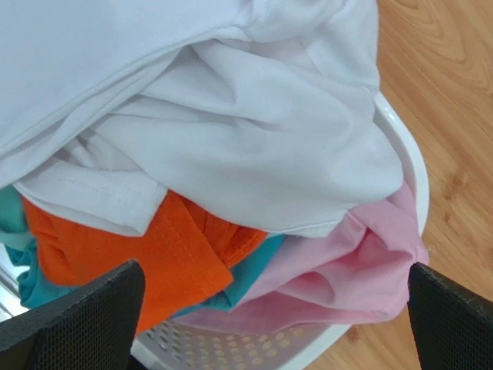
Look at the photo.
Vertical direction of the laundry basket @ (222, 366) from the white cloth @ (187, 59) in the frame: down
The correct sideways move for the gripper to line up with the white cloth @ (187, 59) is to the left.
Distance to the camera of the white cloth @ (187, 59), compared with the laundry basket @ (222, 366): closer.
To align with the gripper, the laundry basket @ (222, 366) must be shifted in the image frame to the right.
